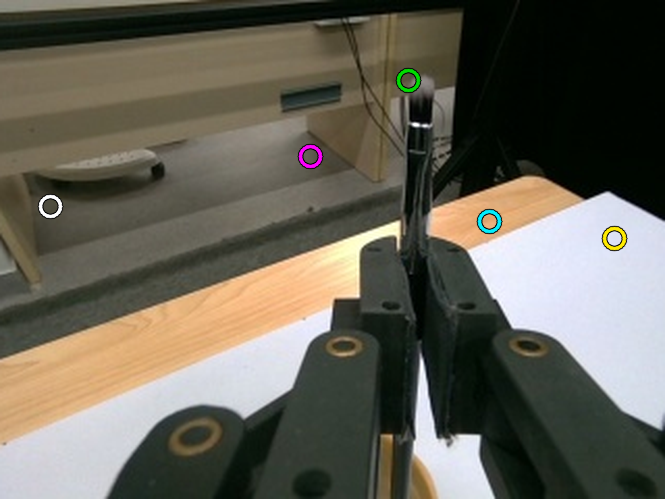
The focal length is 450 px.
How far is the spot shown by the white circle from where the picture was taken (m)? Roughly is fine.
1.7 m

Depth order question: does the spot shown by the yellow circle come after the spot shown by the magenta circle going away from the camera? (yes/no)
No

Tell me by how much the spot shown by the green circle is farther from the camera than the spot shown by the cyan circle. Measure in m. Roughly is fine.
1.1 m

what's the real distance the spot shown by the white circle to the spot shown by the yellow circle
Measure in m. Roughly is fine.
1.8 m

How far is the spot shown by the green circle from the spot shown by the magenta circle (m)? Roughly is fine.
0.6 m

